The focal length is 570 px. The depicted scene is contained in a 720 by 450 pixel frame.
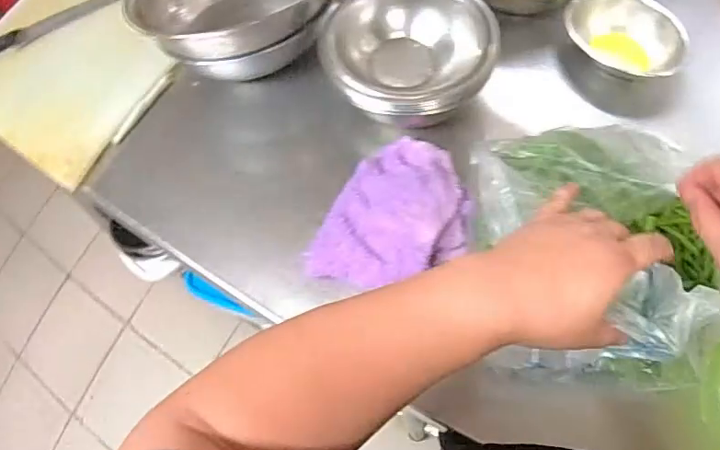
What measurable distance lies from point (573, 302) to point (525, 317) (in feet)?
0.120

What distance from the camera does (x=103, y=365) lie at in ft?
4.591

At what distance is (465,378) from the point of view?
21.37 inches

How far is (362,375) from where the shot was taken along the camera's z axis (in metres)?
0.291

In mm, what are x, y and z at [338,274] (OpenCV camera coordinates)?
(-20, 45, 524)

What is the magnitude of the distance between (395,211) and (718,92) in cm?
46.9

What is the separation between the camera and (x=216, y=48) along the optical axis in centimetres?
57.2

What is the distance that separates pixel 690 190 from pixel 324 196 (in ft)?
1.441

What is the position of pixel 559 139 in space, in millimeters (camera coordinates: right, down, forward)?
(179, -83, 498)

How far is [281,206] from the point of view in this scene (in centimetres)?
70.2

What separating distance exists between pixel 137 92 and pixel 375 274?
39.0 cm

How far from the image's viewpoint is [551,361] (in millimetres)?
397

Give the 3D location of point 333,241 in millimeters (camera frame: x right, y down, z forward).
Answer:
(-26, 15, 540)

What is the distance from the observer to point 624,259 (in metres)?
0.343

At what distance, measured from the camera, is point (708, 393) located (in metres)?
0.426

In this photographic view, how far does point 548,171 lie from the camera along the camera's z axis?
1.593ft
